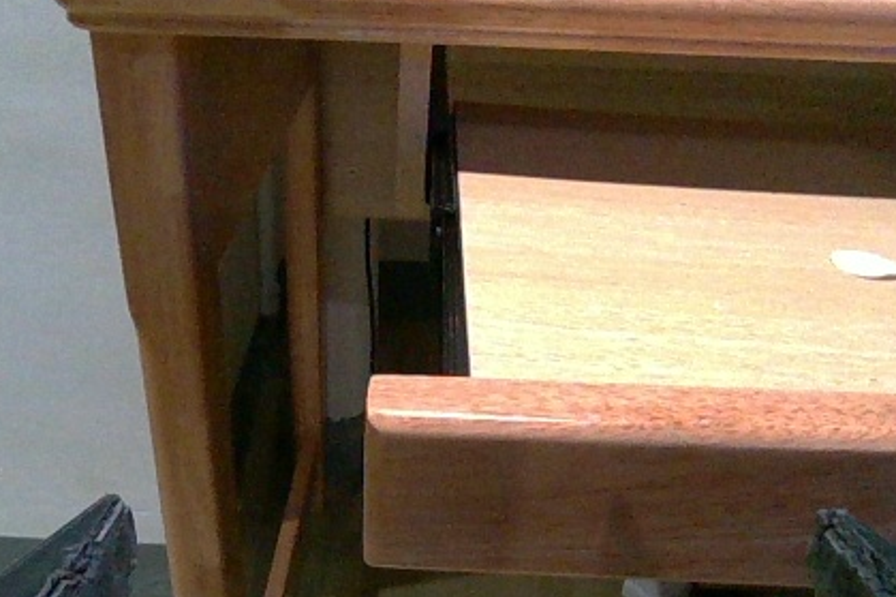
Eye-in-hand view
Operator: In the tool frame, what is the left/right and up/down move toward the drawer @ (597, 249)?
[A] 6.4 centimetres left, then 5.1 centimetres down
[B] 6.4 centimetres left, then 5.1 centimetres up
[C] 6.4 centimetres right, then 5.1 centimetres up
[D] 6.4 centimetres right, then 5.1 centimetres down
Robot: D
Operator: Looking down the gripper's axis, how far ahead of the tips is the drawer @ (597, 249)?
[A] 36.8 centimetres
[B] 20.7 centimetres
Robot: B
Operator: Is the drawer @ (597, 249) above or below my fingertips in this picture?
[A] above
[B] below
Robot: A
